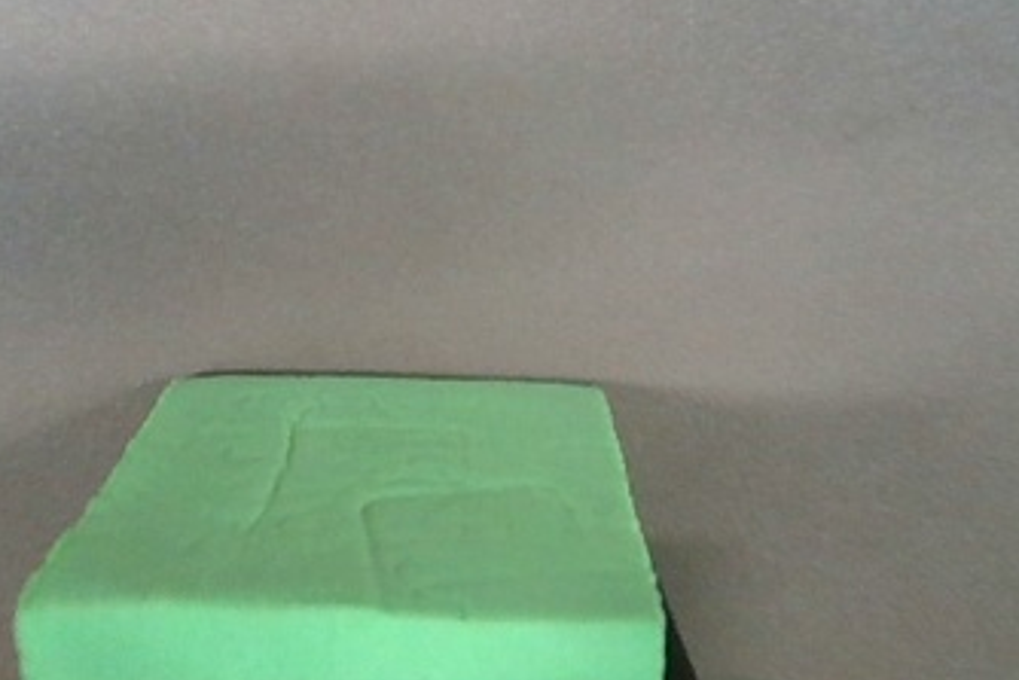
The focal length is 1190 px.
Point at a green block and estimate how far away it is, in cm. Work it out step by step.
Pixel: (340, 644)
Edge pixels: (19, 640), (663, 640)
Span in the image = 663 - 19 = 644 px
Actual span: about 5.8 cm
Distance from the camera = focal length * actual span / span in the image = 1190 * 5.8 / 644 = 10.7 cm
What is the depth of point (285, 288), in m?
0.164
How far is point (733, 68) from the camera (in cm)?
15.7
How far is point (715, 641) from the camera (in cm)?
17.2
